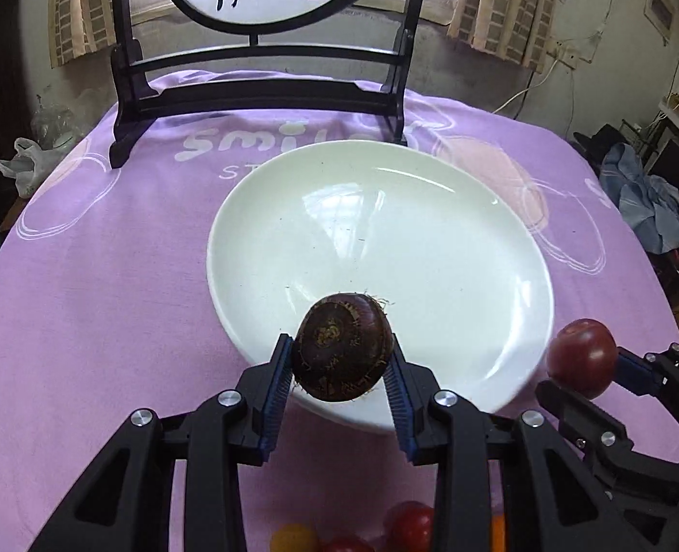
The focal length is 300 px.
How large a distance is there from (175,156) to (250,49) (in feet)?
0.489

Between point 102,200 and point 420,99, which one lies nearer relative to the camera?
point 102,200

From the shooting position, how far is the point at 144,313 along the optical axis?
17.4 cm

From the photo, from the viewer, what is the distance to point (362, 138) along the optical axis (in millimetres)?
323

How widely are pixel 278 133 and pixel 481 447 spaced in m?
0.343

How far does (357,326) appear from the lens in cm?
10.2

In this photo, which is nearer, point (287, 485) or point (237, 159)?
point (287, 485)

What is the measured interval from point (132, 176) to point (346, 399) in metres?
0.312

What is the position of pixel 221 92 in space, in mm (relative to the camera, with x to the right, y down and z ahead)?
(-144, -224, 292)

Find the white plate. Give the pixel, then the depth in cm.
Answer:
(389,221), 24.6 cm

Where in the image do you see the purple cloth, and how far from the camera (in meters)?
(98, 290), 0.174 meters

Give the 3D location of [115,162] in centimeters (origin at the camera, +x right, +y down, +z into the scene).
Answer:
(-27.4, -13.8, 26.8)

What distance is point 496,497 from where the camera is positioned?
121 millimetres

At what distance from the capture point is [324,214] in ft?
0.789

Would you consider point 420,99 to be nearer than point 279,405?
No

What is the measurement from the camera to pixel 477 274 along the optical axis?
8.88 inches

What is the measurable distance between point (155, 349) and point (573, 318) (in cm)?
34.6

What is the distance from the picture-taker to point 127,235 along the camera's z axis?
20.6 cm

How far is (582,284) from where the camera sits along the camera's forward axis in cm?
23.8
